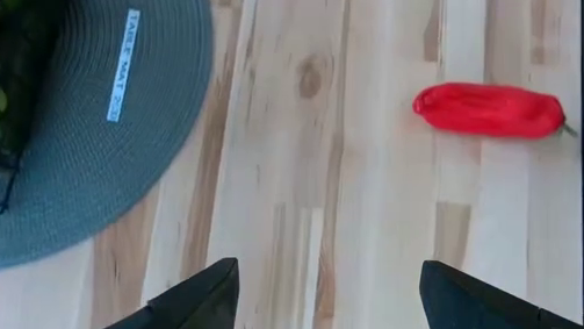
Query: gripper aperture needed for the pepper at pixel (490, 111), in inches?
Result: about 1.6in
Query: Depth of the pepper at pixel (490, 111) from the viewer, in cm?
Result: about 29.7cm
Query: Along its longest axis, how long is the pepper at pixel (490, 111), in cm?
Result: about 12.2cm
